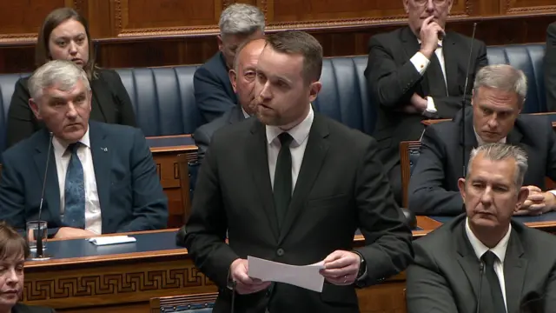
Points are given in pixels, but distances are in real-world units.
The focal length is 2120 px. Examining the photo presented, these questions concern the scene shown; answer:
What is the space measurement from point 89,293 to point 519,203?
1241 millimetres

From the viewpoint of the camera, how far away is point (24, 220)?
7117 mm

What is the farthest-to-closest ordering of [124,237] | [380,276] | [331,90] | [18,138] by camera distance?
1. [331,90]
2. [18,138]
3. [124,237]
4. [380,276]

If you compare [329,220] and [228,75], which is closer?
[329,220]

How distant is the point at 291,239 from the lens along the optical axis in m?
4.71

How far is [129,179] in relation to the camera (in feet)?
24.1

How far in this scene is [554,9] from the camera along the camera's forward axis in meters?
12.1

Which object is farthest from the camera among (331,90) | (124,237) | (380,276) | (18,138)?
(331,90)

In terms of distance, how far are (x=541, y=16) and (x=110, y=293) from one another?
6362 millimetres

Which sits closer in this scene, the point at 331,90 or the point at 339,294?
the point at 339,294

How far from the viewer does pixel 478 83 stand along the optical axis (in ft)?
24.5

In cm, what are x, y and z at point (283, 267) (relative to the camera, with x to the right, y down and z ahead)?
(1, 23, 439)

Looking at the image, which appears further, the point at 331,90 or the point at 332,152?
the point at 331,90

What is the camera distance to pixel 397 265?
4.73 meters

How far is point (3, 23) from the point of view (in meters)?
10.7

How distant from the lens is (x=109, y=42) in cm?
1093

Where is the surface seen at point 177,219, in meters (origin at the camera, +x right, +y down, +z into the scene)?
(-0.44, 0.28, 9.30)

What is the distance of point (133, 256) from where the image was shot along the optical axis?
6039 millimetres

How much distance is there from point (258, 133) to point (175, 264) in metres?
1.33

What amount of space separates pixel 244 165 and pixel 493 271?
102cm

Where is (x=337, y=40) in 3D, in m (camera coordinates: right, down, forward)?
(0.32, -0.63, 11.53)

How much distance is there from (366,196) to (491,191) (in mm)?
1020

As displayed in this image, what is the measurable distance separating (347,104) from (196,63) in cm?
98
